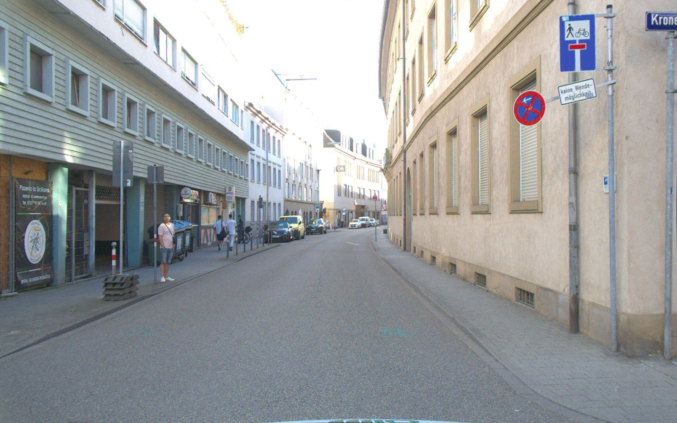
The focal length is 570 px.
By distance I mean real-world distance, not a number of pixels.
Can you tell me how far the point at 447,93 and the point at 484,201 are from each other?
13.0 feet

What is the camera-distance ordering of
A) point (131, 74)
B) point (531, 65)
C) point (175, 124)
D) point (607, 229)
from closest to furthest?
point (607, 229) → point (531, 65) → point (131, 74) → point (175, 124)

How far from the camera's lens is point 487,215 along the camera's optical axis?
12.5 metres

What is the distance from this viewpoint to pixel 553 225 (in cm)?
886

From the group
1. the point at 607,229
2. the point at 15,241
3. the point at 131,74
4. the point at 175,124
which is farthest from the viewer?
the point at 175,124

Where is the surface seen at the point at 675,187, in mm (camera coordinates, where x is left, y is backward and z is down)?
(-3663, -6300, -223)

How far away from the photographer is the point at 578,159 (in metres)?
7.77

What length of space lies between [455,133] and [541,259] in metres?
7.59

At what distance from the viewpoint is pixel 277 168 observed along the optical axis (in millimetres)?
54527

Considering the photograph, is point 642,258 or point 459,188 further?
point 459,188

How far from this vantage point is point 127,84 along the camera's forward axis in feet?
60.6

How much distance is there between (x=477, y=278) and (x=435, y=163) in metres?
6.69

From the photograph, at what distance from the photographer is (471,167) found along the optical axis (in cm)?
1380

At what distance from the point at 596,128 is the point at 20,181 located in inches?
475

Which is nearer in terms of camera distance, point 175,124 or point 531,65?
point 531,65

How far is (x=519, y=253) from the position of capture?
10.4 m

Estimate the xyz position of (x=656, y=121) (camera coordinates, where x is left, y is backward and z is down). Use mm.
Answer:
(-3612, -6584, -958)

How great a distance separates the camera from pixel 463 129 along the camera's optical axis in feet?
47.7

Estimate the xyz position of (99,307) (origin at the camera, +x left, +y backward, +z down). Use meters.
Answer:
(4.46, -10.40, 1.72)

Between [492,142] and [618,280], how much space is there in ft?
18.7

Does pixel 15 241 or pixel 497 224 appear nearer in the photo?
pixel 497 224

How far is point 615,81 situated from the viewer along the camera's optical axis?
658cm

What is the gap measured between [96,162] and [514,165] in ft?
38.0
